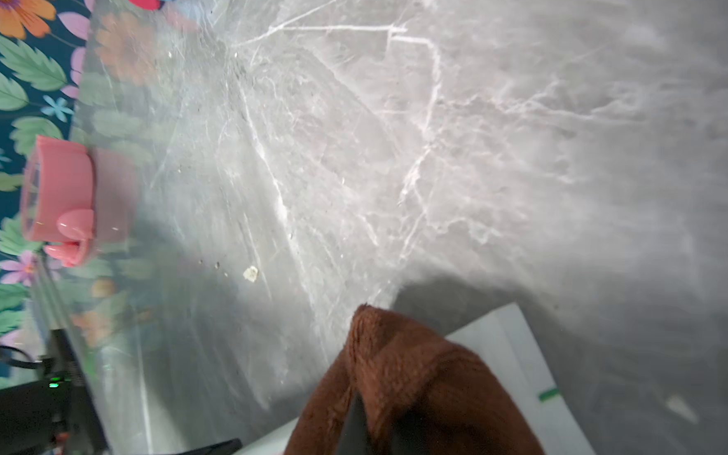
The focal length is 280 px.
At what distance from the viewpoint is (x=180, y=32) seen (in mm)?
236

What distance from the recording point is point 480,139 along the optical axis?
0.10 m

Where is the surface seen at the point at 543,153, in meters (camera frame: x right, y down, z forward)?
(0.055, -0.021, 0.084)

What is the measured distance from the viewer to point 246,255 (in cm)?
16.6

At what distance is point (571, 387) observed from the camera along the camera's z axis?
77 millimetres

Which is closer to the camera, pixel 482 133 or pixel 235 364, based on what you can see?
pixel 482 133

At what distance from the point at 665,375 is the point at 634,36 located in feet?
0.28

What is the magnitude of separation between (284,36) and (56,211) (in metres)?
0.35

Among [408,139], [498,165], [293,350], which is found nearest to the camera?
[498,165]

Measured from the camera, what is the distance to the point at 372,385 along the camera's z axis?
7.7 centimetres

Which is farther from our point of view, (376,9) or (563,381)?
(376,9)

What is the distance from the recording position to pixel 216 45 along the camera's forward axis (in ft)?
0.67

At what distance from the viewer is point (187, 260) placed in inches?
8.13

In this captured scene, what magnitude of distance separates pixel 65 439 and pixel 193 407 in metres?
0.26

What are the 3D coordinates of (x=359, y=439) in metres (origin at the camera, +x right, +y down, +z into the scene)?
(-0.001, 0.048, 0.067)

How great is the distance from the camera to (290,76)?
0.510 feet

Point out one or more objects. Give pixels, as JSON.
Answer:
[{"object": "cloth", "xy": [410, 386]}]

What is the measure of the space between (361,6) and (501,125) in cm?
8.9
